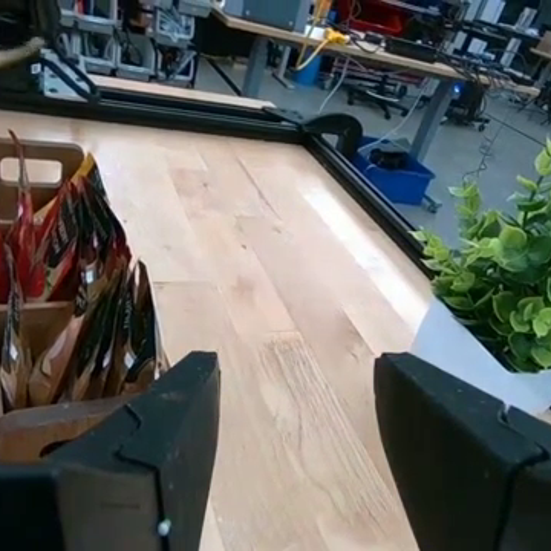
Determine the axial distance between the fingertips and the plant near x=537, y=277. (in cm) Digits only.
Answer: 12.2
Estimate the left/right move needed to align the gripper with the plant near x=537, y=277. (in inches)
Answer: right 5.0
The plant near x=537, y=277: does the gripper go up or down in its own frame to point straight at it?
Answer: down
